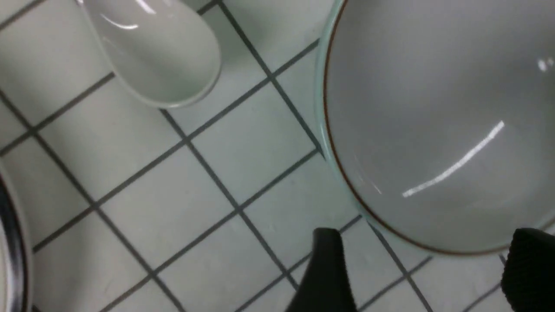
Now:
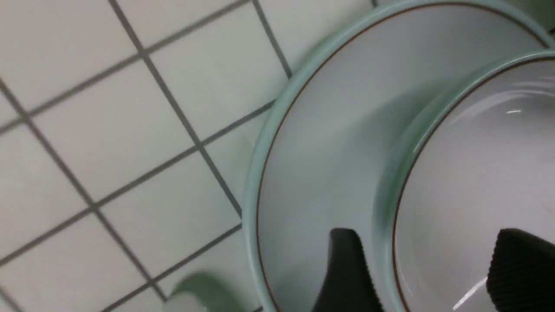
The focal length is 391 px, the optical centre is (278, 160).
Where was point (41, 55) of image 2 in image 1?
out of view
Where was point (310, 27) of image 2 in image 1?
out of view
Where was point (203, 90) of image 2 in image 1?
out of view
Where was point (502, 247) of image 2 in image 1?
on the gripper
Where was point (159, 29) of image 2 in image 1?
out of view
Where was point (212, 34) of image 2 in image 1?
out of view
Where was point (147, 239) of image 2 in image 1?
out of view
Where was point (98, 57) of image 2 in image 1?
out of view
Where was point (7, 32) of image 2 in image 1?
out of view
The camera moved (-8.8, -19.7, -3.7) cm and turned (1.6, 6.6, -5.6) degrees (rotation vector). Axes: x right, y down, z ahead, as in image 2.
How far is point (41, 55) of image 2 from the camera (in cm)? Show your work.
Match in image 1: out of view, so can't triangulate
Depth by eye ≈ 13.9 cm
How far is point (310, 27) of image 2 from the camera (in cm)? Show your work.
Match in image 1: out of view, so can't triangulate
Depth by eye ≈ 16.7 cm
